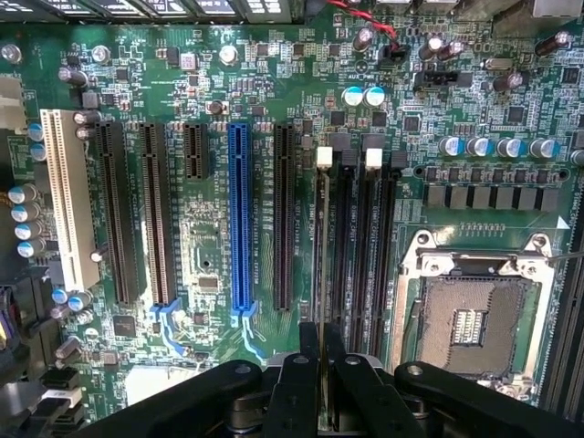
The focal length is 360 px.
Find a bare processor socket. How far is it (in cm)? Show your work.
Pixel: (470, 315)
Edge pixels: (396, 295), (546, 314)
Apparent size = √((546 - 396)² + (314 - 295)²) = 151 px
Actual size ≈ 7.8 cm
Depth = focal length × actual size / apparent size = 360 × 7.8 / 151 = 18.6 cm
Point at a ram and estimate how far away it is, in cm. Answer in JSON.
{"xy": [321, 260], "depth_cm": 17.9}
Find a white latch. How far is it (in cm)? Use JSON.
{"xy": [324, 158], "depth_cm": 15.0}
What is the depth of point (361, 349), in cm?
18.9
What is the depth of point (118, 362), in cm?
20.1
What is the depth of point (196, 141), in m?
0.160
